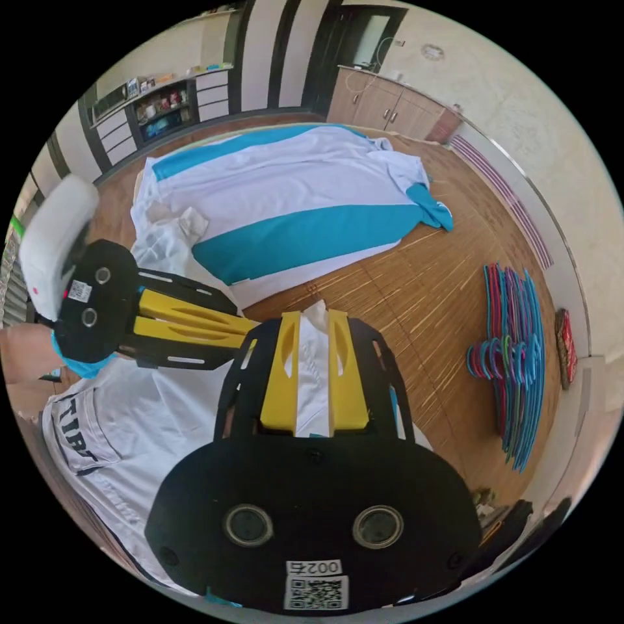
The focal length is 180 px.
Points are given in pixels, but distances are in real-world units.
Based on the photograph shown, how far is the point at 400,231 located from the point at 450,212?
1.245 ft

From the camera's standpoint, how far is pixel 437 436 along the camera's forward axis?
0.862ft

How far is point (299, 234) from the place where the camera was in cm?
31.3

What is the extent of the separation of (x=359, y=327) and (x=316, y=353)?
0.527 feet

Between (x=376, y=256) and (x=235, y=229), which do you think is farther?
(x=376, y=256)

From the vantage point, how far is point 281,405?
0.211 ft

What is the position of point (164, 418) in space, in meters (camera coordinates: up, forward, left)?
(-0.152, 0.187, 0.223)

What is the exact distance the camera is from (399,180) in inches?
17.01

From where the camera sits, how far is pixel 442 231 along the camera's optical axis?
1.402ft

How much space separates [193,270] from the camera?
8.69 inches

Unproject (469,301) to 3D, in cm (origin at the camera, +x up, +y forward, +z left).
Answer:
(3.8, 37.4, -40.4)

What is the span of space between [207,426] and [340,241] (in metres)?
0.372

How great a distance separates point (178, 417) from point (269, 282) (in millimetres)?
246

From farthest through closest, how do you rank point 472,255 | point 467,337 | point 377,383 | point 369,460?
point 472,255
point 467,337
point 377,383
point 369,460

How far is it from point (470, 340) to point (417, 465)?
0.453 m

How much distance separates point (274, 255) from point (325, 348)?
173 millimetres

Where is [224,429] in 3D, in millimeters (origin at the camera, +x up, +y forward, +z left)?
(-42, 56, 34)

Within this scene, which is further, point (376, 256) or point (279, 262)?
point (376, 256)

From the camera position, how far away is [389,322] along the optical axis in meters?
0.301

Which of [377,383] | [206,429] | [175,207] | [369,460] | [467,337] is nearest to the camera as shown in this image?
[369,460]

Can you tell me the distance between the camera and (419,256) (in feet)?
1.204

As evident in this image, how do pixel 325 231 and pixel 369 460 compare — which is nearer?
pixel 369 460

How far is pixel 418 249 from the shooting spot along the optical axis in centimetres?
37.3
